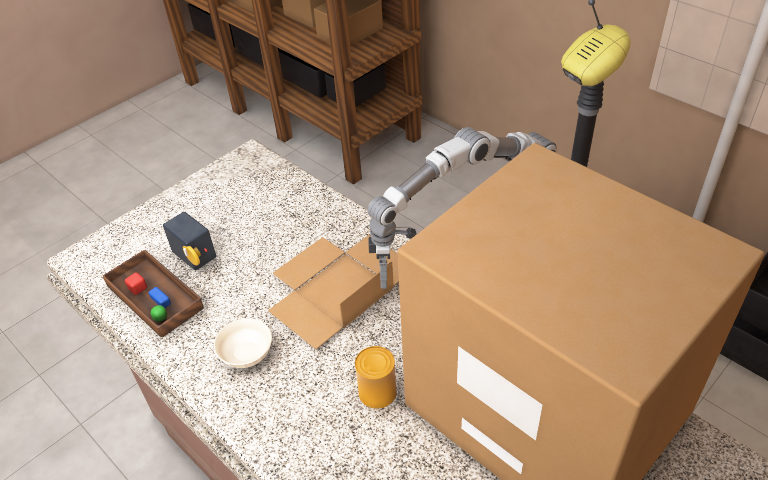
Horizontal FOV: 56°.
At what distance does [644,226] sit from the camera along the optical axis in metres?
1.562

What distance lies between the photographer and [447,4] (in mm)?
4040

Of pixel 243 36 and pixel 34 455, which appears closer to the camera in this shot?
pixel 34 455

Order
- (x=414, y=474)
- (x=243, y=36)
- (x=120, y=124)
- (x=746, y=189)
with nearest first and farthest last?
(x=414, y=474) → (x=746, y=189) → (x=243, y=36) → (x=120, y=124)

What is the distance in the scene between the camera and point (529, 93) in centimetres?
396.7

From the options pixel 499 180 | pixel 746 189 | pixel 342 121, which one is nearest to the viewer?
pixel 499 180

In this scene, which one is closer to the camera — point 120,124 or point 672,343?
point 672,343

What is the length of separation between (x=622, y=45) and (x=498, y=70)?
2.180 metres

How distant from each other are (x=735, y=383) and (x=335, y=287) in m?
1.945

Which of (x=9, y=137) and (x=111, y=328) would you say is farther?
(x=9, y=137)

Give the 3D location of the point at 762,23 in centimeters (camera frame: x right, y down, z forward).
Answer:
(146.7, -83.9, 281.5)

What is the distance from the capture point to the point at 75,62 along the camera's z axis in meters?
4.574

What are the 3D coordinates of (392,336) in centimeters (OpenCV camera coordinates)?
(2.5, 28.4, 213.7)

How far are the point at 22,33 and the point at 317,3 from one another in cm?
178.0

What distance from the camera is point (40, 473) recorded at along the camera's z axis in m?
3.001

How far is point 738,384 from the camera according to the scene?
3.141 m

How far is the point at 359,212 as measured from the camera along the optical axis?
2.530 metres

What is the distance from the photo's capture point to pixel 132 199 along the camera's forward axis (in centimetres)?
422.0

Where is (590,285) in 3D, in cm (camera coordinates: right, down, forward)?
(41.3, 9.1, 145.0)

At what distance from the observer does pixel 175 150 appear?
178.65 inches

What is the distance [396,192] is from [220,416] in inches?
30.44

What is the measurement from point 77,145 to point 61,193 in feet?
1.544

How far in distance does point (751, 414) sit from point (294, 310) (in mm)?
2053
